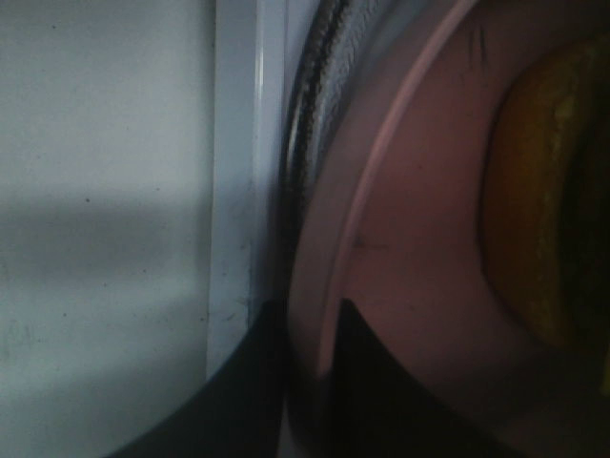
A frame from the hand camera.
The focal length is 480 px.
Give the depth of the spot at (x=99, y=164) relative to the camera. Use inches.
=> about 6.1 in
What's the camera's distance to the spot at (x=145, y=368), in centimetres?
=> about 17.0 cm
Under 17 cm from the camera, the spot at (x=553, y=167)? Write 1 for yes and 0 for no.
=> 1
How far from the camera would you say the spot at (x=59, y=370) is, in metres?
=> about 0.155 m
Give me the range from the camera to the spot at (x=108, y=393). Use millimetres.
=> about 164 mm
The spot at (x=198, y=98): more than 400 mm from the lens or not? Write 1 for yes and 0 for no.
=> 0
